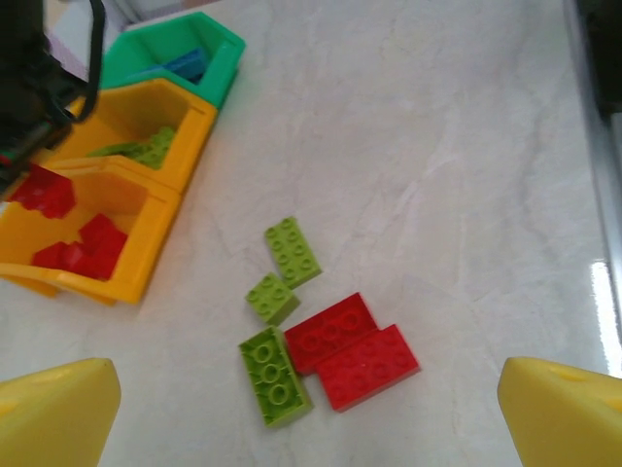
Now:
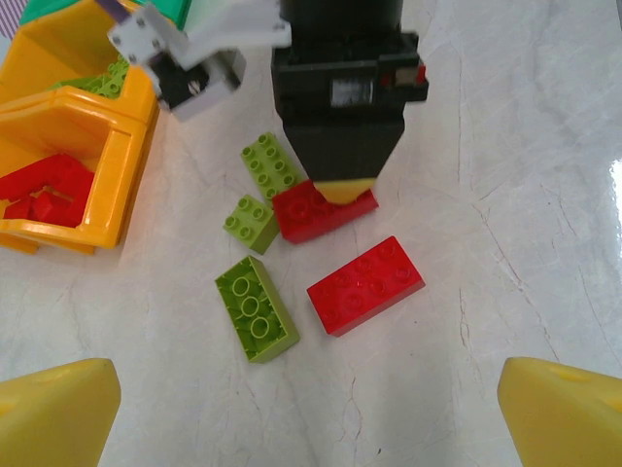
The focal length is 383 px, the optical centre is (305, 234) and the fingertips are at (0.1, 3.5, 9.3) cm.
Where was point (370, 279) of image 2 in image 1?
[373, 362]
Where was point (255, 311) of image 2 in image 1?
[275, 378]
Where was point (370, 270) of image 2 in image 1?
[374, 354]
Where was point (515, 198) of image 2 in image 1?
[504, 304]
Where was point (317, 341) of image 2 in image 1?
[321, 416]
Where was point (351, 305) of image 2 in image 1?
[355, 385]
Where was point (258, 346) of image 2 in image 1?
[274, 413]
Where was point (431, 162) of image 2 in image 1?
[433, 263]
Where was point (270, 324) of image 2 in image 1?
[289, 392]
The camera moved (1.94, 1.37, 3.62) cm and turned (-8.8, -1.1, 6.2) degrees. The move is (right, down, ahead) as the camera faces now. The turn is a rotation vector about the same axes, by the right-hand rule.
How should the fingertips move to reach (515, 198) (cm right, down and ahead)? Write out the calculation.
Same point in image 1: (504, 304)
Lens distortion: small
Without the rotation = (504, 304) rotated by (8.8, 1.1, -6.2) degrees = (514, 223)
Shift in y = 223 - 198 = 25 px
Pixels from centre = 223 - 234 = -11 px
Depth = (focal length × move down - pixels from centre × move ahead) / shift = (383 × 1.37 - (-11) × 3.62) / 25 = (524.71 - (-39.82)) / 25 = 564.53 / 25 = 22.6 cm
Right of the camera = (x - centre x) × depth / focal length = (515 - 305) × 22.6 / 383 = 12.4 cm
Down from the camera = (y - centre y) × depth / focal length = (198 - 234) × 22.6 / 383 = -2.1 cm
Offset = (right, down, depth) - fingertips = (12.4, -2.1, 22.6) - (0.1, 3.5, 9.3) = (12.3, -5.6, 13.3) cm
Between the fingers? no
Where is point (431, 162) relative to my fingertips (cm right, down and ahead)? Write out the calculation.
Same point in image 1: (433, 263)
Lens distortion: small
Without the rotation = (433, 263) rotated by (8.8, 1.1, -6.2) degrees = (441, 190)
Shift in y = 190 - 162 = 28 px
Pixels from centre = 190 - 234 = -44 px
Depth = (focal length × move down - pixels from centre × move ahead) / shift = (383 × 1.37 - (-44) × 3.62) / 28 = (524.71 - (-159.28)) / 28 = 683.99 / 28 = 24.4 cm
Right of the camera = (x - centre x) × depth / focal length = (431 - 305) × 24.4 / 383 = 8.0 cm
Down from the camera = (y - centre y) × depth / focal length = (162 - 234) × 24.4 / 383 = -4.6 cm
Offset = (right, down, depth) - fingertips = (8.0, -4.6, 24.4) - (0.1, 3.5, 9.3) = (7.9, -8.1, 15.1) cm
Between the fingers? no
